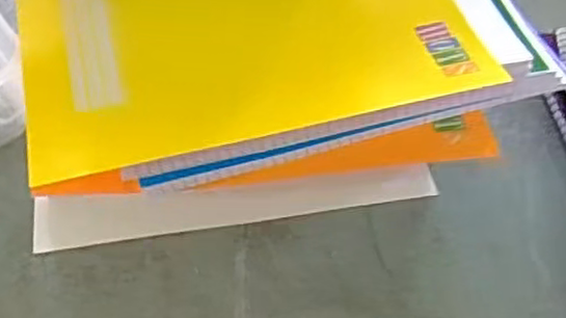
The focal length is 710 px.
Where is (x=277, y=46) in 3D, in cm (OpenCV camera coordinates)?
(-0.4, -6.5, 41.3)

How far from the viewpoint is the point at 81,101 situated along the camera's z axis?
1.236 feet

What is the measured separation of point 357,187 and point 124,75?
157 millimetres

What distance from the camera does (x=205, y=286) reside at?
40.3 centimetres

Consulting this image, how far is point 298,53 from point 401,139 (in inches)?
3.00

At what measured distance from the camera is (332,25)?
0.419 m

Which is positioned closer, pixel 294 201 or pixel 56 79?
pixel 56 79

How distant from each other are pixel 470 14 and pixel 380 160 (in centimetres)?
10.2

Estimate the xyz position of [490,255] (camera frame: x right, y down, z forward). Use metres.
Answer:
(0.117, 0.055, 0.420)

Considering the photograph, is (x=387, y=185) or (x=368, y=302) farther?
(x=387, y=185)

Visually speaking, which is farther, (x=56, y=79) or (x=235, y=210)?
(x=235, y=210)

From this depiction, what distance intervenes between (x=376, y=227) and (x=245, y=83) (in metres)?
0.116

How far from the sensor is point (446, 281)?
0.407 metres

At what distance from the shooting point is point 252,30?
419 millimetres

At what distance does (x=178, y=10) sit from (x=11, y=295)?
0.196 m

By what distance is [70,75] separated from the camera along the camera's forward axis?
0.388 meters

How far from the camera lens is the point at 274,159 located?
38.5cm

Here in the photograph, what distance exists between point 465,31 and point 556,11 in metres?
0.190

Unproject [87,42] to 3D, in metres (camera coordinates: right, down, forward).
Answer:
(-0.115, -0.068, 0.406)

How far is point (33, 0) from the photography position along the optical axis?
0.421m

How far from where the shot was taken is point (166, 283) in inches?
15.88
